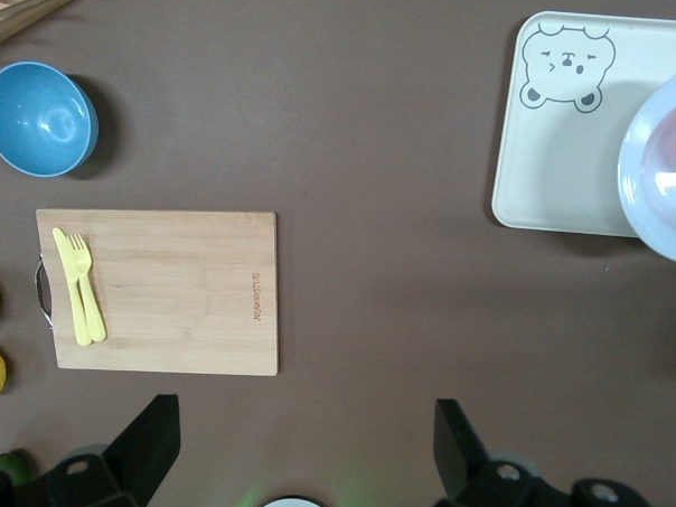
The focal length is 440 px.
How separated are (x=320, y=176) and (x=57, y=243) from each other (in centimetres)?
37.6

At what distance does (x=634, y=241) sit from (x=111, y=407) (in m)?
0.803

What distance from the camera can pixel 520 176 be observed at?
577 millimetres

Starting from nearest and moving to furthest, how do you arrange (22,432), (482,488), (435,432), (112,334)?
1. (482,488)
2. (435,432)
3. (112,334)
4. (22,432)

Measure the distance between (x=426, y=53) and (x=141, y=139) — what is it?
0.390 metres

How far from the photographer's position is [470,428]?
0.130 m

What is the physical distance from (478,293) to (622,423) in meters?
0.308

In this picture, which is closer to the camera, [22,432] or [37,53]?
[37,53]

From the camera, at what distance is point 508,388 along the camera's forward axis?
64.2 cm

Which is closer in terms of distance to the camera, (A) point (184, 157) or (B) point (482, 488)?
(B) point (482, 488)

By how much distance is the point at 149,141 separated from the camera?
0.579 meters

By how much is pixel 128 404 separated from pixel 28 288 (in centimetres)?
22.6

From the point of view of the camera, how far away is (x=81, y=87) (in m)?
0.566

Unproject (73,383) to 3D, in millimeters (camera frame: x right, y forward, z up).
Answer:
(-406, 654, -199)

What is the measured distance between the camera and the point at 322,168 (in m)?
0.582

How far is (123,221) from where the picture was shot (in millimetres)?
589

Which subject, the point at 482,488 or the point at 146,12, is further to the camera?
the point at 146,12

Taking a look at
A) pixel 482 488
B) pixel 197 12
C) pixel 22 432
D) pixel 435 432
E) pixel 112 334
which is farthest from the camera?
pixel 22 432

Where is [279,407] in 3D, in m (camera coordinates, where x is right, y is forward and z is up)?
(-0.090, 0.656, -0.235)

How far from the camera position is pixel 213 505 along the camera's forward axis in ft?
2.283

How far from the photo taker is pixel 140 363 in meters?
0.634

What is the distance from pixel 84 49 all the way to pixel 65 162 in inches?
5.82

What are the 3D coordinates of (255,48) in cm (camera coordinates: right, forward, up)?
(-10.5, 55.2, 26.1)
